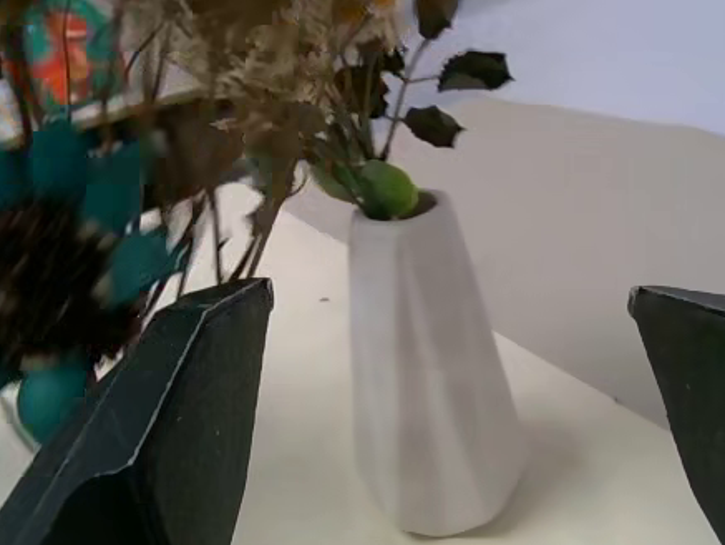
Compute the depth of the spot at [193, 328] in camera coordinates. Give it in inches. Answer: 2.9
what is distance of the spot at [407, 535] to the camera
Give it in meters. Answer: 0.302
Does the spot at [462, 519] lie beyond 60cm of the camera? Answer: no
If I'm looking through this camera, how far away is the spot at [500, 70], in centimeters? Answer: 21.6
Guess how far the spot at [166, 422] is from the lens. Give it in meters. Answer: 0.064
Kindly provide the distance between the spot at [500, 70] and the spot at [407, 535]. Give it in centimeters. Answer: 20.9
